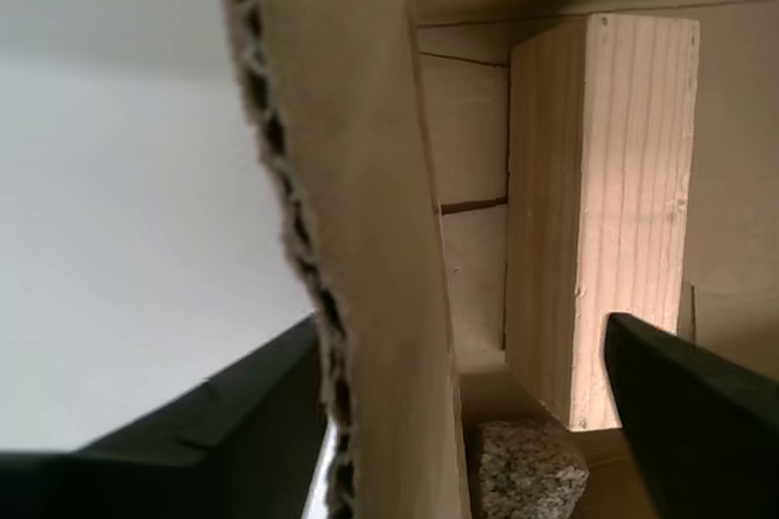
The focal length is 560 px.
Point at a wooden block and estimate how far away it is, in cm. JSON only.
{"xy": [601, 125], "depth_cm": 15.7}
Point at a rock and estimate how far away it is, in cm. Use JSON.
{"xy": [529, 474], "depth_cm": 19.9}
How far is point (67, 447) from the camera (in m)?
0.214
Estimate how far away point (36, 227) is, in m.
0.198
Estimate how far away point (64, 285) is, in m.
0.203
